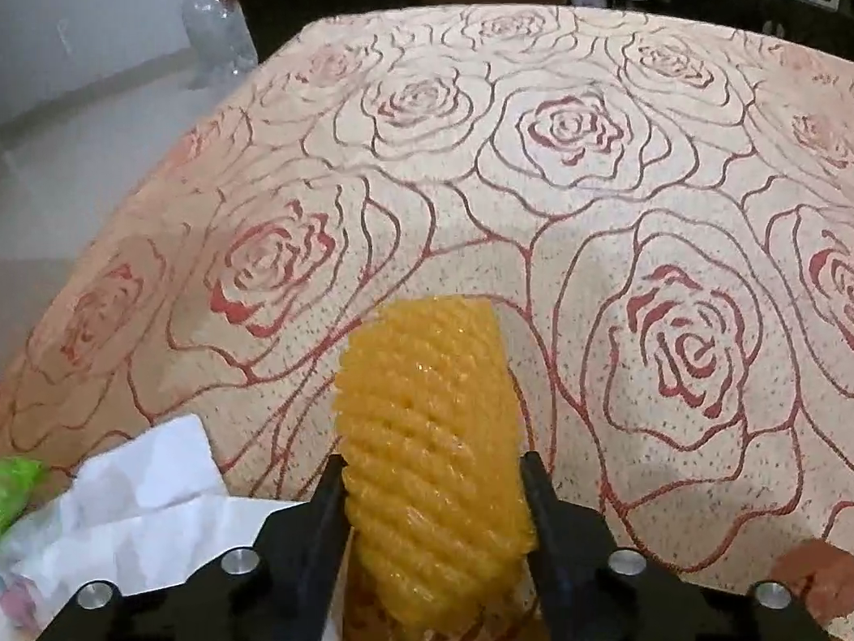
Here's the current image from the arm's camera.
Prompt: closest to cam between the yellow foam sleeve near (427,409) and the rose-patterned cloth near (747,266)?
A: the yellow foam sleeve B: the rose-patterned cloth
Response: A

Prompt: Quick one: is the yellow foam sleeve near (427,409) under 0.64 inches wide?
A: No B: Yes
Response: A

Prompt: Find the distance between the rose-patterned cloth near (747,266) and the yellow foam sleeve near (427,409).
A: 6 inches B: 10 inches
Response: A

